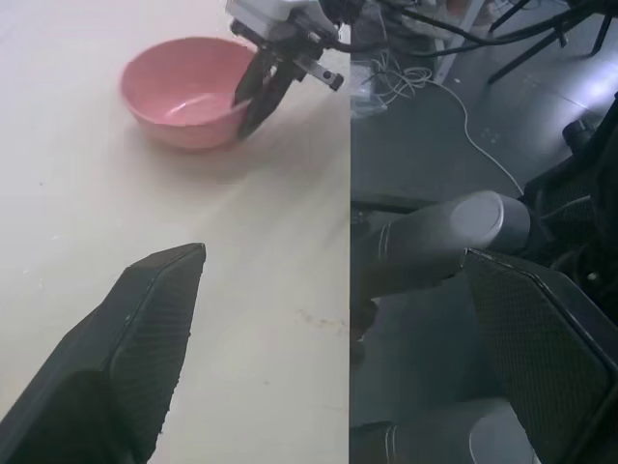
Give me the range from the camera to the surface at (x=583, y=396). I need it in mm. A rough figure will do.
60 mm.
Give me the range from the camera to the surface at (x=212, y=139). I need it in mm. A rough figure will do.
320 mm.
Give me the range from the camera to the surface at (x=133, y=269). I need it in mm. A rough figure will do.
76 mm.
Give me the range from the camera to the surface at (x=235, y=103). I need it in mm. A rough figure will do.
324 mm.
